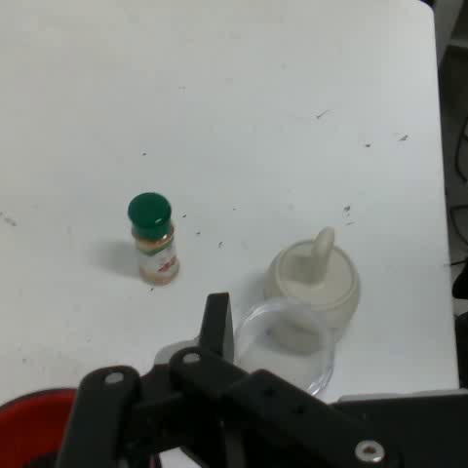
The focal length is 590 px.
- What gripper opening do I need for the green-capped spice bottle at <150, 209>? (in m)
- 0.031 m
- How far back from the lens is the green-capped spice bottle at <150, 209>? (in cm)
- 49.1 cm
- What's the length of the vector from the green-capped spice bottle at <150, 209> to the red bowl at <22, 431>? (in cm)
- 19.4 cm
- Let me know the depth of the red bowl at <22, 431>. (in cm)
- 44.3 cm
